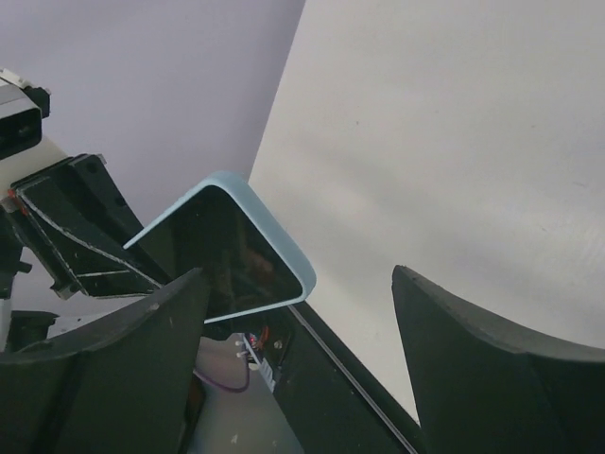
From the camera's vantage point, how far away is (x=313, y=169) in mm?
595

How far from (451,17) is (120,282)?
1.437 ft

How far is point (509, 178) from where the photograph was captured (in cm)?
33.2

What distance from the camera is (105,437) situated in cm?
7.3

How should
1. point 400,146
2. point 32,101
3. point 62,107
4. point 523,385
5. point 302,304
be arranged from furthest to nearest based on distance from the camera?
point 62,107, point 302,304, point 400,146, point 32,101, point 523,385

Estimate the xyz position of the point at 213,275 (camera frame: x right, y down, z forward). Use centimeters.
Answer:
(-5.5, 2.6, 22.2)

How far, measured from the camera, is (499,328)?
8.5 centimetres

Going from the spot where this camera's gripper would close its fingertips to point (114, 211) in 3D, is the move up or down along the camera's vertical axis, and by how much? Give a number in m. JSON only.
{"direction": "up", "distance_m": 0.034}

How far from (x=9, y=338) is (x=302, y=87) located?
23.57 inches

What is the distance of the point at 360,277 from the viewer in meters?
0.468

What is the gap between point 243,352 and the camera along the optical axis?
2.238 ft

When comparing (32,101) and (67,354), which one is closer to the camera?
(67,354)

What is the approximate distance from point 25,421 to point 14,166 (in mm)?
273

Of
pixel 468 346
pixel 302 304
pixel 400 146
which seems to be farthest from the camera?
pixel 302 304

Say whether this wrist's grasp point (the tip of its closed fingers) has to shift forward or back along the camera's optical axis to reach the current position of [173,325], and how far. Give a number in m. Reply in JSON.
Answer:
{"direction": "back", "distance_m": 0.039}

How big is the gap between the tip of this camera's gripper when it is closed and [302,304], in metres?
0.427

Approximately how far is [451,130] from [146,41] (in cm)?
58.1

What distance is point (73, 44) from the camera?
62.6 cm

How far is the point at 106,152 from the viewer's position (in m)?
0.712

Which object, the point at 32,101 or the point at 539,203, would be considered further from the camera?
the point at 539,203

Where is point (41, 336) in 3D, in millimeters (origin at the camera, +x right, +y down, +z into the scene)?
(-377, 149, 524)

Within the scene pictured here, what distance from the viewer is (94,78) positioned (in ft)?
2.157

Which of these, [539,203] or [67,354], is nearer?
[67,354]

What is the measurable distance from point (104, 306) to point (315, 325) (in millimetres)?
520

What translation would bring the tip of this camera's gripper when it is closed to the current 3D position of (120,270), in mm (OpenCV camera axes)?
(-134, 11, 123)

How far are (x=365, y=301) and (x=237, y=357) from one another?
1.159 ft

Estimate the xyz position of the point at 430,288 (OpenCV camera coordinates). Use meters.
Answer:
(0.040, 0.018, 0.116)
